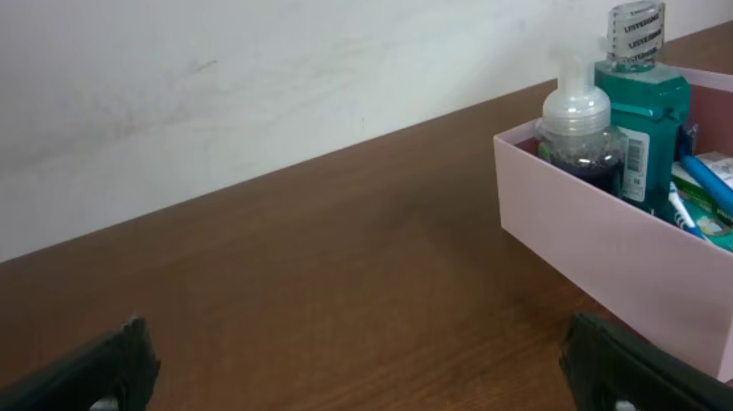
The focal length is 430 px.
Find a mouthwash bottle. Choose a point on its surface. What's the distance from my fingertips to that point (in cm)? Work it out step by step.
Where the fingertips would meet: pixel (359, 337), depth ≈ 9.5 cm
Mouthwash bottle: pixel (645, 86), depth ≈ 27.7 cm
Ahead = object depth - fingertip depth = 27.7 - 9.5 = 18.2 cm
Right of the fingertips ≈ 18.5 cm
Down from the fingertips ≈ -9.9 cm
Total distance = √(ahead² + right² + down²) = √(18.2² + 18.5² + (-9.9)²) = 27.8 cm
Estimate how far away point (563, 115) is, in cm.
28.8
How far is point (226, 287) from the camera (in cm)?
41.6
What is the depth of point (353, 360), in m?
0.305
